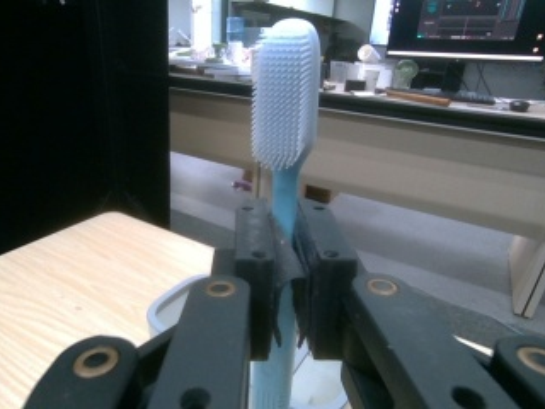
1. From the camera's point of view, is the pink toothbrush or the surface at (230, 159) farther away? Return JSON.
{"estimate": null}
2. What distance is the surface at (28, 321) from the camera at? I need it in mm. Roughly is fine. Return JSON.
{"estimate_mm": 387}
